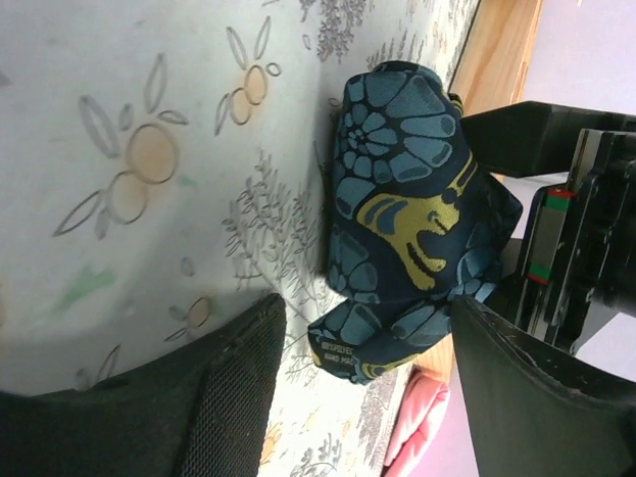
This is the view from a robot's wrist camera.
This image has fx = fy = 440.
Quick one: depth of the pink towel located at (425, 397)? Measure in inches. 22.4in.
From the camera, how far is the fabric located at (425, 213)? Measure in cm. 14.0cm.
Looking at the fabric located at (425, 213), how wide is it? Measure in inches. 2.5in.
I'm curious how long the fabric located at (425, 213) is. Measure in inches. 3.9in.
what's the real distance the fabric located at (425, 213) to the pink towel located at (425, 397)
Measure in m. 0.476m.
